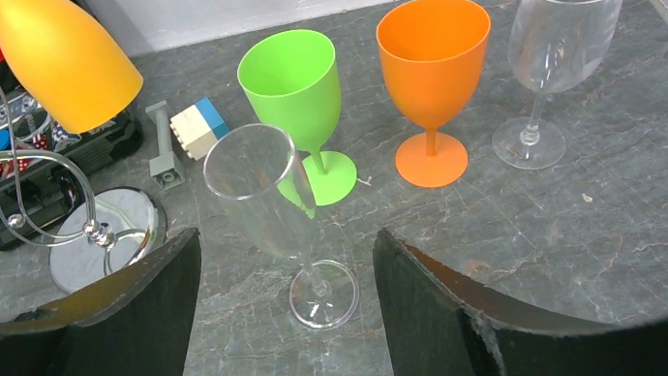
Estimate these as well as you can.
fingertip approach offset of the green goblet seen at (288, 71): 24.6 centimetres
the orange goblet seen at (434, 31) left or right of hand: Right
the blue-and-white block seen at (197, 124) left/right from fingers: Left: 11.8 centimetres
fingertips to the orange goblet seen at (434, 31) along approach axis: 24.8 centimetres
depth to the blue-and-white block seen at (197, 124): 53.6 centimetres
